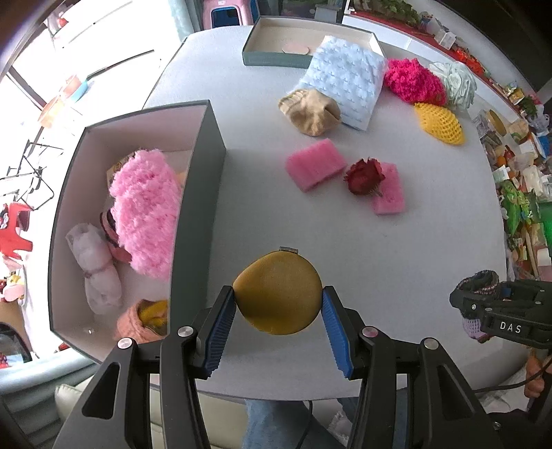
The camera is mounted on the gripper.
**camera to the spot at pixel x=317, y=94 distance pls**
22.8cm

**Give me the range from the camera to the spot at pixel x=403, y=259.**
24.6cm

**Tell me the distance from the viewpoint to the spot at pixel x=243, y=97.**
28.9cm

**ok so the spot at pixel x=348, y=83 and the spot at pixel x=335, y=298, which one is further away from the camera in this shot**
the spot at pixel x=348, y=83

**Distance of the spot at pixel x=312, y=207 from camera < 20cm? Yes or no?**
no

